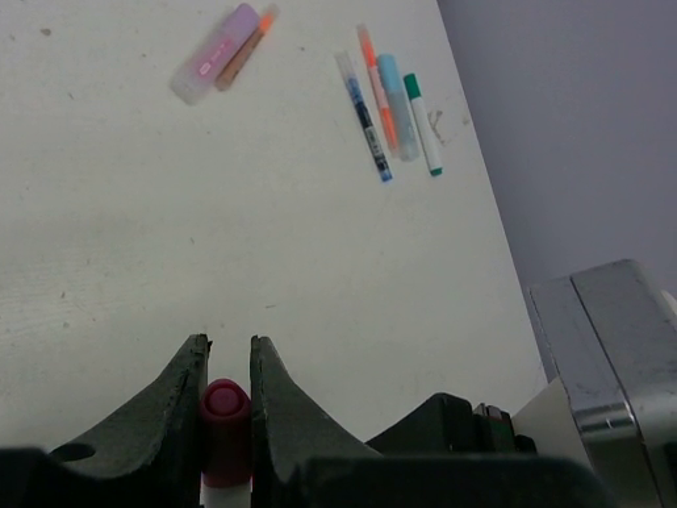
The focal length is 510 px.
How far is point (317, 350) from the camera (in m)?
0.425
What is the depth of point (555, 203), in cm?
65.1
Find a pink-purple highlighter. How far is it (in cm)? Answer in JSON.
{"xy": [197, 74], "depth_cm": 40.3}
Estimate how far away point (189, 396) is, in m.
0.100
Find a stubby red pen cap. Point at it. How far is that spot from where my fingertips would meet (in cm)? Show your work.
Where the fingertips would meet: pixel (237, 346), depth ~ 14.8 cm
Stubby red pen cap: pixel (224, 406), depth ~ 12.1 cm
Ahead = object depth - fingertip depth = 12.1 - 14.8 = -2.7 cm
Right of the fingertips ~ -0.2 cm
Down from the fingertips ~ 1.0 cm
Straight-line distance = sqrt(ahead**2 + right**2 + down**2) = sqrt((-2.7)**2 + (-0.2)**2 + 1.0**2) = 2.9 cm
